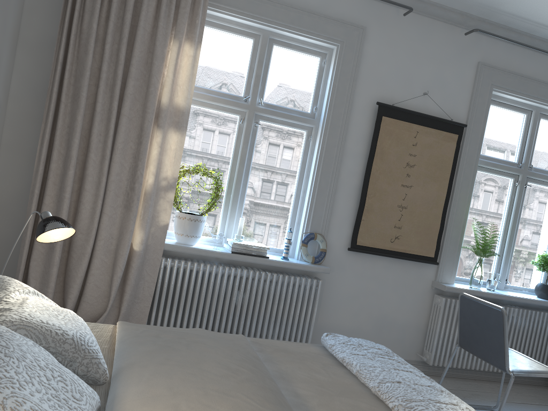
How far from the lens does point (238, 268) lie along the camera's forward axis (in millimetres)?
3284

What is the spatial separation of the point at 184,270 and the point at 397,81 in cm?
213

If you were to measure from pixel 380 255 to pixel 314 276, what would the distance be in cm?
54

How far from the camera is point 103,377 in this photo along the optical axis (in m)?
1.40

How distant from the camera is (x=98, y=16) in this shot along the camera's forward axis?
2876 mm

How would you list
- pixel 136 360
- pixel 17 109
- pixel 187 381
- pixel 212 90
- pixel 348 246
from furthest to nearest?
pixel 348 246 > pixel 212 90 > pixel 17 109 > pixel 136 360 > pixel 187 381

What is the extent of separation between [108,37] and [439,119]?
244 cm

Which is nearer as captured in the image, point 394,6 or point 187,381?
point 187,381

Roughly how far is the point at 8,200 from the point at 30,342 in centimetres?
219

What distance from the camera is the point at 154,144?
2961mm

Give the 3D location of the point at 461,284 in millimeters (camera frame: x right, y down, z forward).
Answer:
(1549, 584, 3919)

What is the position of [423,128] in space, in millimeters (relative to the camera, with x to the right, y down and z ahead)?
(1149, -661, 3645)

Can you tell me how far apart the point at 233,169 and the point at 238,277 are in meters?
0.78

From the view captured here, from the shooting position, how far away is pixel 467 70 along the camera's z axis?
12.3 feet

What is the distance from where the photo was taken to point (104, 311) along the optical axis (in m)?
2.92

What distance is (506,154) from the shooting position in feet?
13.3

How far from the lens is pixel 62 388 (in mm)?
1056

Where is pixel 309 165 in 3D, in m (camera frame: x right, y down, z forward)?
(0.27, -0.37, 3.57)

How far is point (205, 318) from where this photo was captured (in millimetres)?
3238

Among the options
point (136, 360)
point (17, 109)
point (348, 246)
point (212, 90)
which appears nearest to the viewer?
point (136, 360)

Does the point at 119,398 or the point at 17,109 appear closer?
the point at 119,398

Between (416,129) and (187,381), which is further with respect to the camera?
(416,129)

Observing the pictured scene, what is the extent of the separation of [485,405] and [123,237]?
2.70 meters
